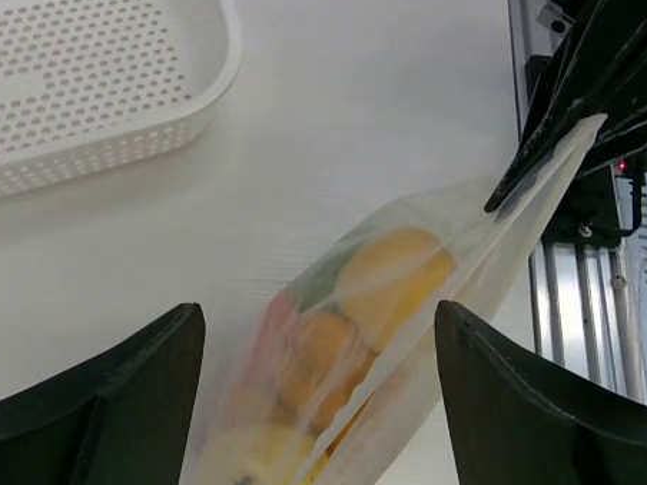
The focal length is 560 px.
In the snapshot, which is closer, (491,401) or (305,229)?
(491,401)

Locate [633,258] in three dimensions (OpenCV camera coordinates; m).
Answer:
(0.277, 0.014, 0.501)

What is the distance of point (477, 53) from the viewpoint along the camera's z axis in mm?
556

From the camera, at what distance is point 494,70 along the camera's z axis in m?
0.55

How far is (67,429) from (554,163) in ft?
0.55

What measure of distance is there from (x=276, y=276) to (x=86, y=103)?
0.22m

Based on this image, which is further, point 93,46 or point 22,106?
point 93,46

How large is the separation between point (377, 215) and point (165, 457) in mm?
377

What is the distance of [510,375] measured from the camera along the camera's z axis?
0.320 feet

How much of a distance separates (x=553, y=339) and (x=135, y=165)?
0.37 metres

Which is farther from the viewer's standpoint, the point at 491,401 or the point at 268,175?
the point at 268,175

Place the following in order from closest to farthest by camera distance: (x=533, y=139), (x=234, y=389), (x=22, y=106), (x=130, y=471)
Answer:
(x=130, y=471) → (x=533, y=139) → (x=234, y=389) → (x=22, y=106)

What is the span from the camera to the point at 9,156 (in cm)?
35.4

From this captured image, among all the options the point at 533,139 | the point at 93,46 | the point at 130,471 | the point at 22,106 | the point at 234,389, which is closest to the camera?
the point at 130,471

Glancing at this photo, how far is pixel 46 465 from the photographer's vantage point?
6.5cm

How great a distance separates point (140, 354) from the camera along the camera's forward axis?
0.341 ft

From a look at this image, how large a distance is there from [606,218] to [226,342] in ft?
1.13

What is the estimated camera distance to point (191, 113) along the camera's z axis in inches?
15.21

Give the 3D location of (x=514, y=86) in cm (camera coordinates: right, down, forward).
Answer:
(18.7, -15.3, 55.1)

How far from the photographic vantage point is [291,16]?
0.54 m

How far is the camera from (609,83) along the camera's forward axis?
185 millimetres

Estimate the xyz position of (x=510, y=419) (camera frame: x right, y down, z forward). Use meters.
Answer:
(0.030, 0.029, 0.090)

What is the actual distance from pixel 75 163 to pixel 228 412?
0.21 m
